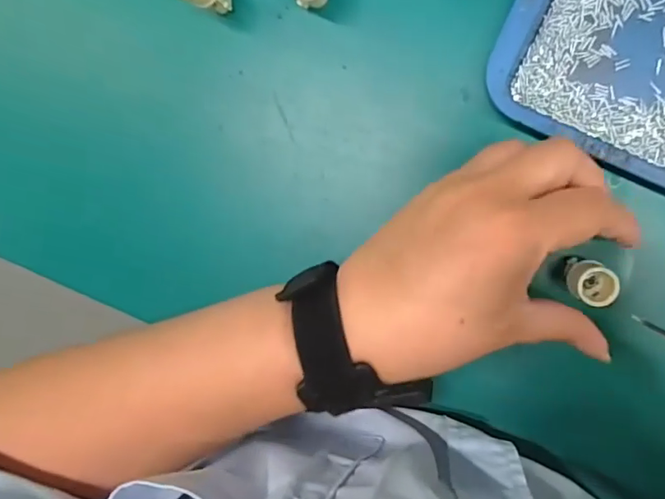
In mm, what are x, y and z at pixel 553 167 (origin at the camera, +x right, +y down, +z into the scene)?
(93, -34, 210)

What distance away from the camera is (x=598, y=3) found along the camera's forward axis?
25.1 cm

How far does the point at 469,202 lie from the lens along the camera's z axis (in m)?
0.207

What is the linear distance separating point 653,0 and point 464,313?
18.9 cm

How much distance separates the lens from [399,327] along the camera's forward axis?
0.685 ft

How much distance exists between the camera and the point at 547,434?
11.54 inches

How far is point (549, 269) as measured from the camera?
0.909 feet

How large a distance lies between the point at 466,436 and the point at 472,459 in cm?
1.4

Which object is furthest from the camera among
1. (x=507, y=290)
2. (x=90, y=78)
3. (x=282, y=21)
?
(x=90, y=78)

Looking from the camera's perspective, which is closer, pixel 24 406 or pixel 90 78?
pixel 24 406

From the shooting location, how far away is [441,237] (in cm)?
20.4

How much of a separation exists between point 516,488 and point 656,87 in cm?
20.8

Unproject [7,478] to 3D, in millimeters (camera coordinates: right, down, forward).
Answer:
(-131, 93, 221)

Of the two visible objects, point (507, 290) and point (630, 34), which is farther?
point (630, 34)

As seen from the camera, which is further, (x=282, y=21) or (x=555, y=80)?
(x=282, y=21)

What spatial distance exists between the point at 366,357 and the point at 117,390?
0.384ft

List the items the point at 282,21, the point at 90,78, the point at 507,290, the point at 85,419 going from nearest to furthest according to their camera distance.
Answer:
the point at 507,290 < the point at 85,419 < the point at 282,21 < the point at 90,78

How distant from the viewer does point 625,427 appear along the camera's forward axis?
0.925ft

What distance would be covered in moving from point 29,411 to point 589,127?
29.5cm

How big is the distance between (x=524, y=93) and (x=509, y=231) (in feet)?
0.333

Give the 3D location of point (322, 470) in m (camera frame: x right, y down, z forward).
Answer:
(-0.004, 0.093, 0.217)

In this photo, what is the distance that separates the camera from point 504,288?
20.2 centimetres

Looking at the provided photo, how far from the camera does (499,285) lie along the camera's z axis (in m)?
0.200
